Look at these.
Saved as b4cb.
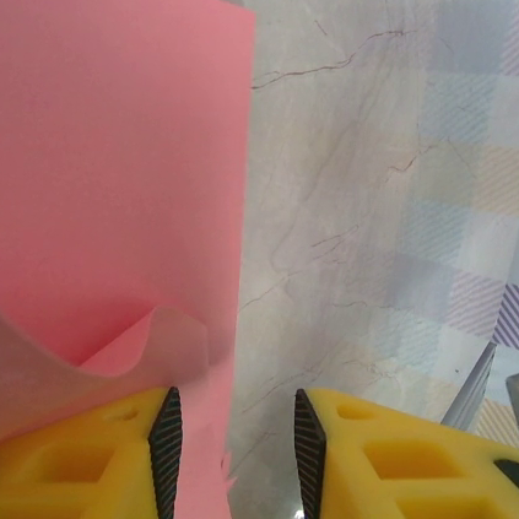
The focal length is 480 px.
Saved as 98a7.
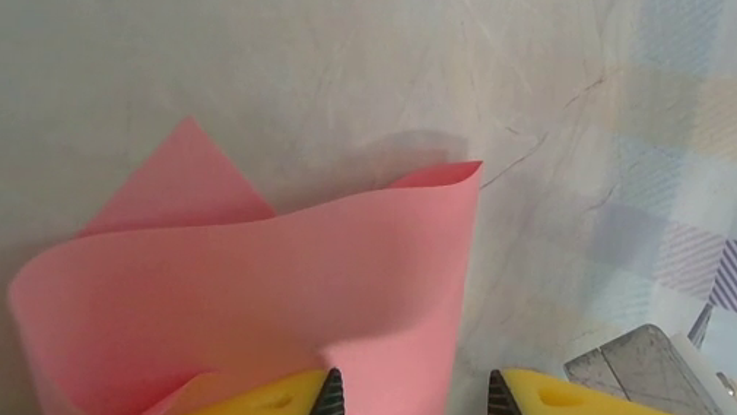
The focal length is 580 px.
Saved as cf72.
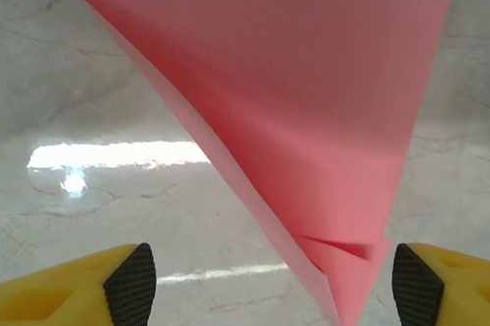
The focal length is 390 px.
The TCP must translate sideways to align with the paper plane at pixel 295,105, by 0.008 m to the right.
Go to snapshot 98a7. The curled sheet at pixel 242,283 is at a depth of 0.077 m.
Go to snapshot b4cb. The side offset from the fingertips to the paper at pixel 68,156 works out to 0.024 m to the left.
